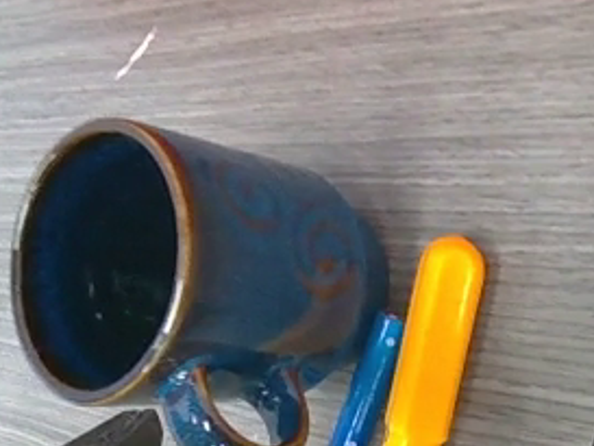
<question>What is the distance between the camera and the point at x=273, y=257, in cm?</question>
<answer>19.0 cm.</answer>
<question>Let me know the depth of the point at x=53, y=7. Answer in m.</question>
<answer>0.360 m.</answer>
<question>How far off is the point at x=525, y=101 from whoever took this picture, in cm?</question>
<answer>21.5 cm.</answer>
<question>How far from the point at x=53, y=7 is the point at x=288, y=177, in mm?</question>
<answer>191 mm.</answer>
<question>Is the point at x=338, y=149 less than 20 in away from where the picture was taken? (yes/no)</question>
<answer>Yes.</answer>
